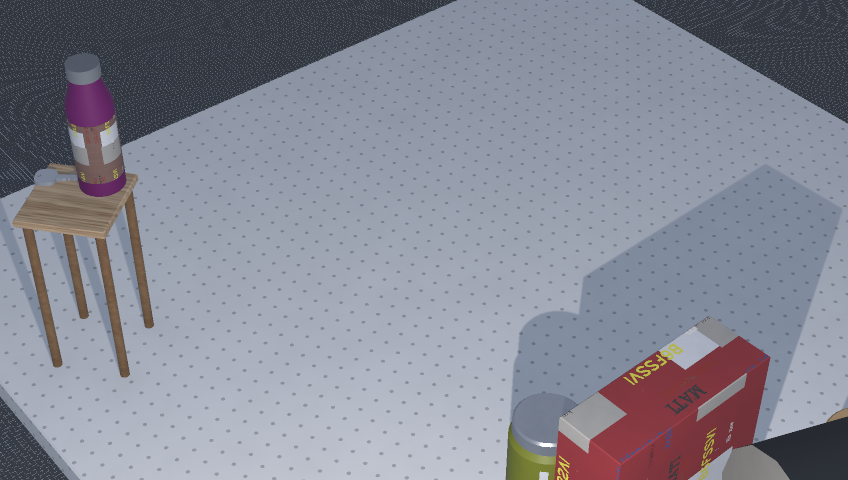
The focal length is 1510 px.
Prompt: How far is it from pixel (90, 78) over to the jar located at (535, 436)? Reply in plain English.
Response: That's roughly 0.49 m.

Prompt: distance camera the jar located at (535, 436)
Reply in plain English.
Response: Approximately 1.21 m.

Prompt: What's the distance from my viewpoint to the key located at (51, 177)? Reply in plain English.
Response: Maybe 1.40 m.

Prompt: is pixel (6, 229) closer than 3 m to the camera
Response: yes

Prompt: is the camera less than 0.7 m away from the bottle located at (93, 128)
Response: no

Prompt: Quick check: how far is the key located at (51, 177) from pixel (6, 229)? Reply in plain English.
Response: About 0.27 m, straight-line.

Prompt: How far does the camera sit from pixel (105, 136)? Reply in plain English.
Response: Pixel (105, 136) sits about 1.34 m away.

Prompt: Out of pixel (621, 369) and pixel (539, 468), which one is the farther away? Reply in plain English.
Response: Looks like pixel (621, 369).

